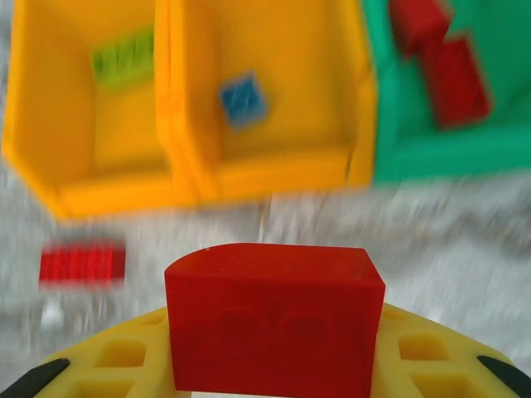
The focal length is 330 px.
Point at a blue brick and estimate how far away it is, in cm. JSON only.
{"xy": [242, 99], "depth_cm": 25.4}
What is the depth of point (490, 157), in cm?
20.4
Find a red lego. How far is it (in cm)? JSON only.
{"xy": [271, 319], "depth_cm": 6.5}
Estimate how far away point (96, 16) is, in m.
0.27
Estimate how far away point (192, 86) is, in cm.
20.9
